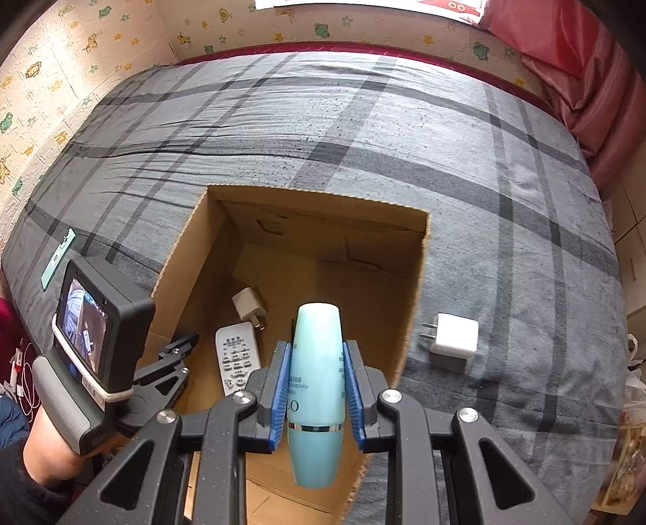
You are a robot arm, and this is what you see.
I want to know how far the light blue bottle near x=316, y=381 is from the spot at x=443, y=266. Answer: 0.254m
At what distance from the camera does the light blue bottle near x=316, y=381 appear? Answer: 0.095m
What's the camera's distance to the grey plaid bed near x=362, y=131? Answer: 0.423m
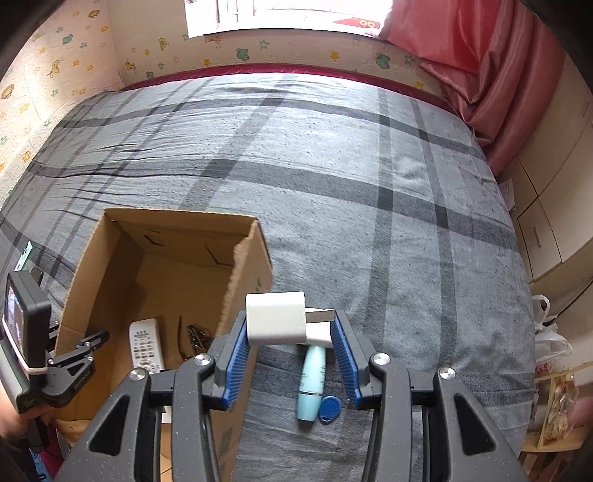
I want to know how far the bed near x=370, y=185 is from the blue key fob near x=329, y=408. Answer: 0.348m
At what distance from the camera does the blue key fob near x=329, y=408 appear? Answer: 0.211m
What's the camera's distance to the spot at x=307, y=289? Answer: 0.284m
